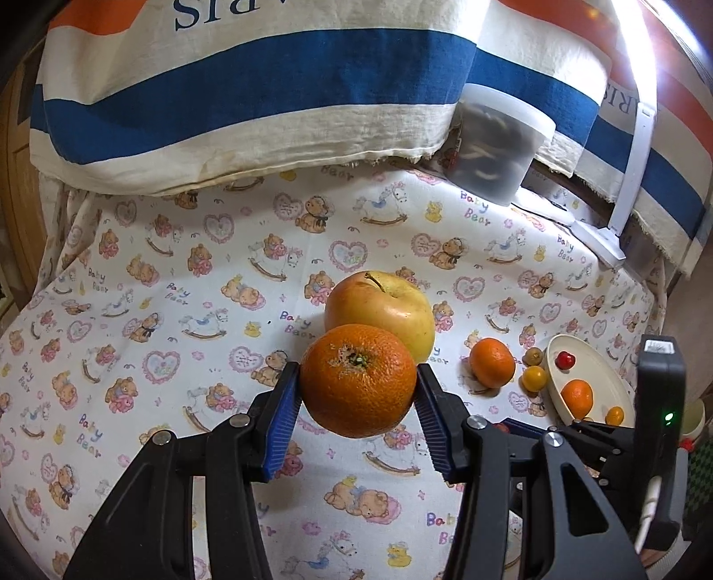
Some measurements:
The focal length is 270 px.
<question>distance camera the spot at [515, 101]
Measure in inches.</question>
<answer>6.3 in.</answer>
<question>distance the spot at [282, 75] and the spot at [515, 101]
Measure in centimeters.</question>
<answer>Around 19.1 cm, point to point.</answer>
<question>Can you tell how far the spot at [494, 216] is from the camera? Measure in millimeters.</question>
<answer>228 mm, roughly.</answer>
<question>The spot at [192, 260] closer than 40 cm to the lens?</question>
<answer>Yep</answer>
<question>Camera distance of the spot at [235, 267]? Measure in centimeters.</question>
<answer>That's 26.1 cm.</answer>
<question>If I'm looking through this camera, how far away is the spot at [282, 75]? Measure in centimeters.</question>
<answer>That's 13.8 cm.</answer>
